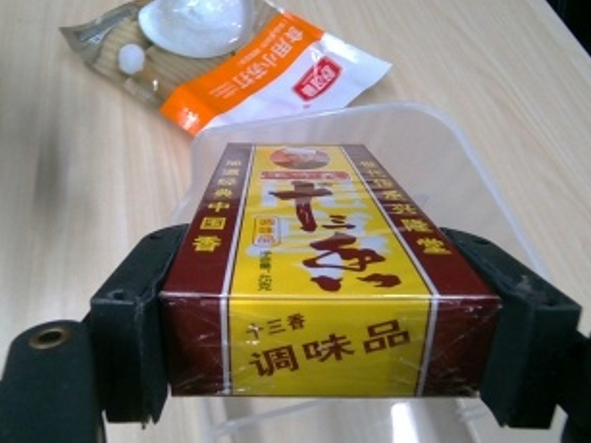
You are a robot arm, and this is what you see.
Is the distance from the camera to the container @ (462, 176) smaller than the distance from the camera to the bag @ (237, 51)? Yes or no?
yes

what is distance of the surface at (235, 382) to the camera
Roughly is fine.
about 0.07 meters

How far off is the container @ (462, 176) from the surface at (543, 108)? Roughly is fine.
about 0.21 meters

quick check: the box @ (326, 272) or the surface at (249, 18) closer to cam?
the box @ (326, 272)

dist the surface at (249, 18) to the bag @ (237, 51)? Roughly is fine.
about 0.03 meters

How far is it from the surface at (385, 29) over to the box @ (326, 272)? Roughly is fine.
about 0.37 meters

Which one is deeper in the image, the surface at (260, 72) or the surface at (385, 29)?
the surface at (385, 29)

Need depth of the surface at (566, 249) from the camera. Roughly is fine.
about 0.29 meters

